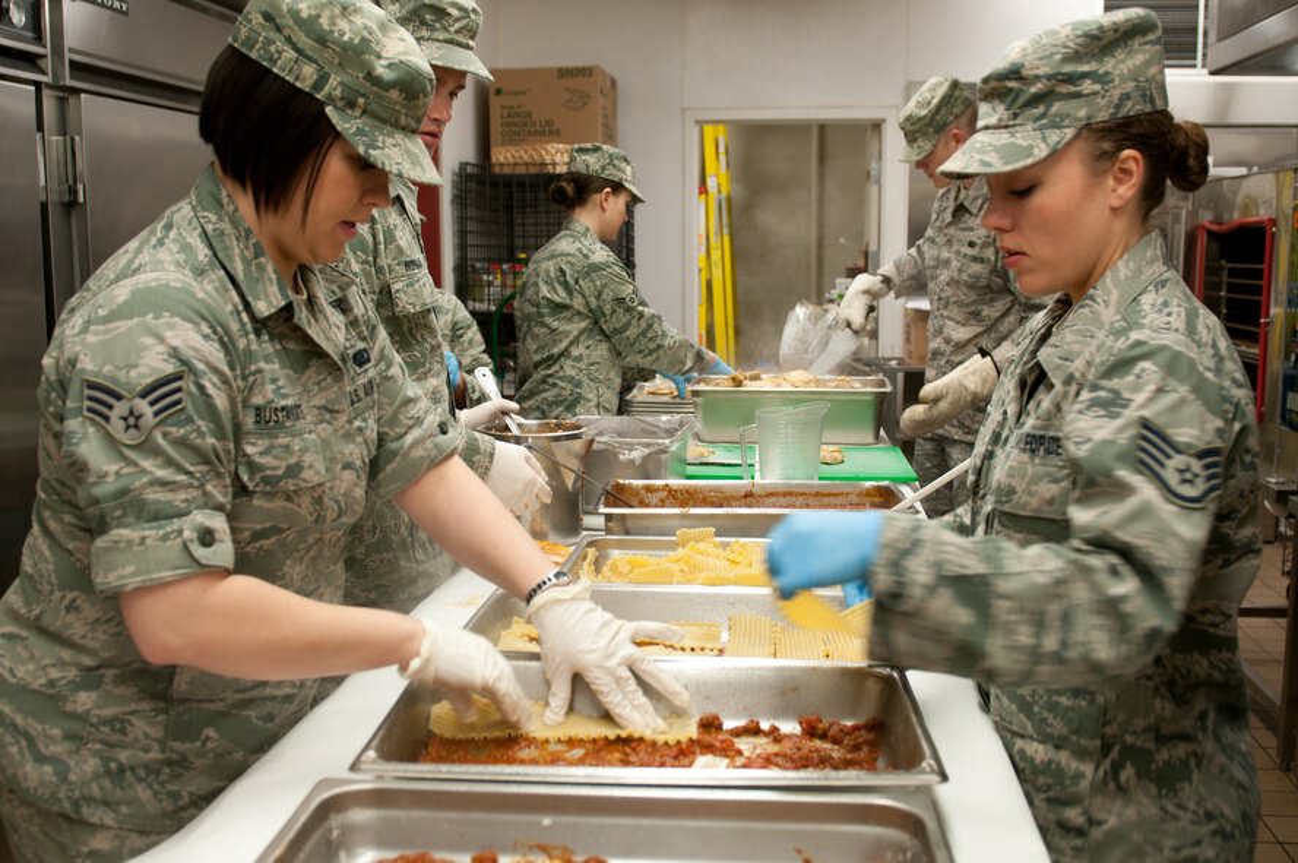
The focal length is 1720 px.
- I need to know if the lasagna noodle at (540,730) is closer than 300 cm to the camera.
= yes
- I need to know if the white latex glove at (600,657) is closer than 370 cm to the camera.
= yes
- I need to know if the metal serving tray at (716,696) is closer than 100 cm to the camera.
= no
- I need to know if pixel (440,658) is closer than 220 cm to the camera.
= yes
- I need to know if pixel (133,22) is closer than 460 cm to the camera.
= yes
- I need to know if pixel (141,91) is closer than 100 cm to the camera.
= no
